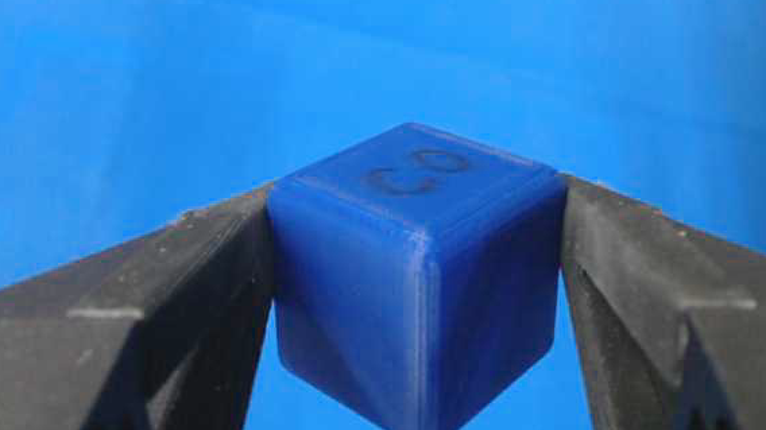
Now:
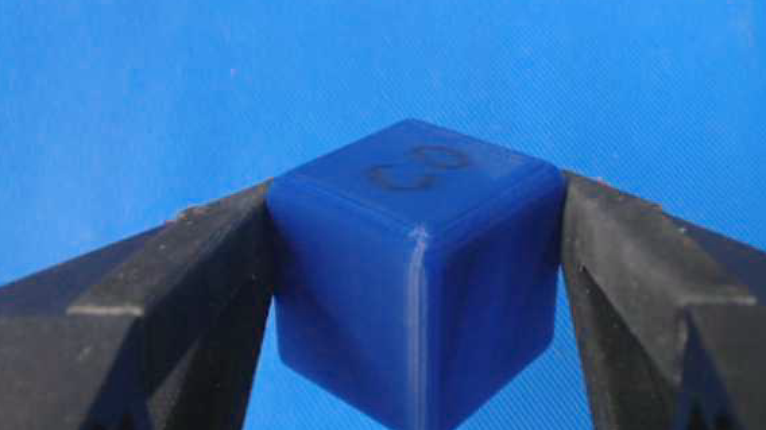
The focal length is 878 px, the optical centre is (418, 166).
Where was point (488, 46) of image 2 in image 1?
hidden
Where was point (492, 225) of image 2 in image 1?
moved
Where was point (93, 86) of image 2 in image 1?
[188, 185]
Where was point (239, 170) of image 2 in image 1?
hidden
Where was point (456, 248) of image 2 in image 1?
moved
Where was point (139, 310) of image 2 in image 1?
on the gripper
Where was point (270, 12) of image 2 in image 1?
[283, 158]
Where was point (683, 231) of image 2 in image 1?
on the gripper
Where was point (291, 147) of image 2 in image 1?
hidden
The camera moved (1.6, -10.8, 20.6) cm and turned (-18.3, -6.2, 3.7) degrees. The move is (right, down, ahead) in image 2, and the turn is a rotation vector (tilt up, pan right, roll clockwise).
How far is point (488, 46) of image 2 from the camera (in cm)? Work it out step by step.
Match in image 1: hidden, so can't triangulate
Depth by eye ≈ 25.7 cm
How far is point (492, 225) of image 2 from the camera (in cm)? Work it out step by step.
Match in image 1: it moved, so can't triangulate
Depth by eye ≈ 12.7 cm
